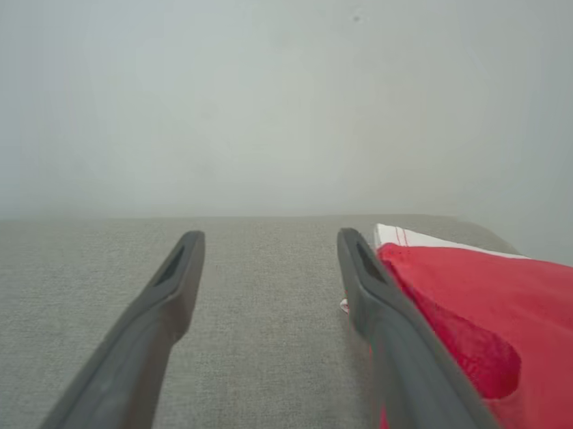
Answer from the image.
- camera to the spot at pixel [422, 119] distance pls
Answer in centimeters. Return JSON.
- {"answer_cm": 43.1}
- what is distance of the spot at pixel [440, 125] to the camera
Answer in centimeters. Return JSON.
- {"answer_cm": 43.7}
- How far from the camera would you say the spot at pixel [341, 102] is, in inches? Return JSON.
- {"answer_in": 16.4}
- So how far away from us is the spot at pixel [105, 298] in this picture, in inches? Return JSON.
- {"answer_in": 8.8}
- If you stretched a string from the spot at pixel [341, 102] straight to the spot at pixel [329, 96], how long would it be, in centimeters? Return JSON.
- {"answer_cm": 1.8}
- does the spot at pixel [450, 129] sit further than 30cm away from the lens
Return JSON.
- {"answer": true}
